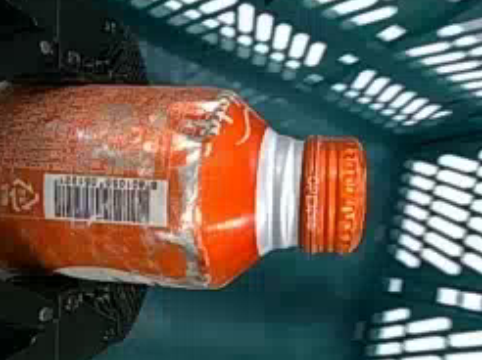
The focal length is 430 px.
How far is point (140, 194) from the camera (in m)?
0.12
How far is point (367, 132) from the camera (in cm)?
40.3
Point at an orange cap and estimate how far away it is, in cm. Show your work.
Location: (334, 194)
Opposite edges: (333, 137), (333, 251)
Size in pixels = 251 − 137 = 114 px
Actual size ≈ 3.6 cm
Depth = focal length × actual size ÷ size in pixels = 430 × 3.6 ÷ 114 = 13.6 cm
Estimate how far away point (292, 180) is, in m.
0.13
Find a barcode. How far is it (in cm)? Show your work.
Location: (104, 200)
Opposite edges: (103, 222), (106, 177)
Size in pixels = √((106 − 103)² + (222 − 177)²) = 45 px
Actual size ≈ 1.3 cm
Depth = focal length × actual size ÷ size in pixels = 430 × 1.3 ÷ 45 = 12.4 cm
